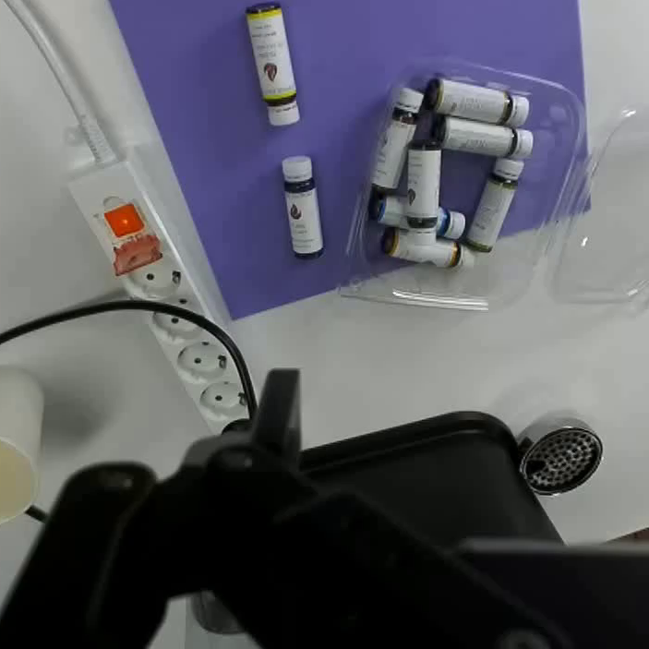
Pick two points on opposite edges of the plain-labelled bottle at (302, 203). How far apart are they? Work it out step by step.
True span ~ 8.0 cm
Edges: (296, 156), (309, 257)
Span in the image = sqrt((309 - 296)**2 + (257 - 156)**2) = 102 px
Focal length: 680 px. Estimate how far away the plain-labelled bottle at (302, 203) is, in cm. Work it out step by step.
Distance = focal length * true span / span in the image = 680 * 8.0 / 102 = 53.3 cm
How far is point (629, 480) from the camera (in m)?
0.80
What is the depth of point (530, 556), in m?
0.10
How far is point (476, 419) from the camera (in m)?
0.69
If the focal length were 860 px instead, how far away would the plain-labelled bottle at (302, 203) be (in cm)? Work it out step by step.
Distance = focal length * true span / span in the image = 860 * 8.0 / 102 = 67.5 cm
